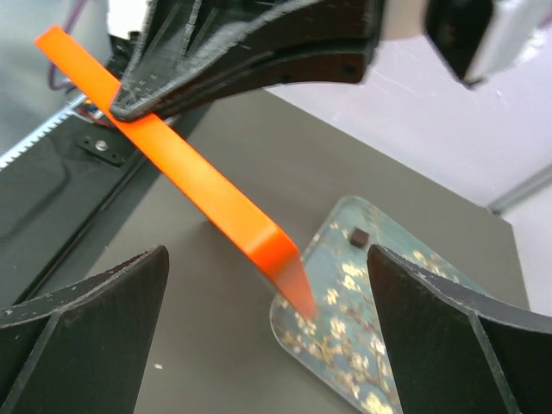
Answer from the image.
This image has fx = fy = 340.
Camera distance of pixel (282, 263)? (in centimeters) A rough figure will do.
13 cm

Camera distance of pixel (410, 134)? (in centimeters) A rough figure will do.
75 cm

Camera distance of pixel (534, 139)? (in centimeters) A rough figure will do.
68 cm

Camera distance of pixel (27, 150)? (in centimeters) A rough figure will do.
43 cm

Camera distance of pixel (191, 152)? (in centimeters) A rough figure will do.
14 cm

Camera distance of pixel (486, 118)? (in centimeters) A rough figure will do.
68 cm

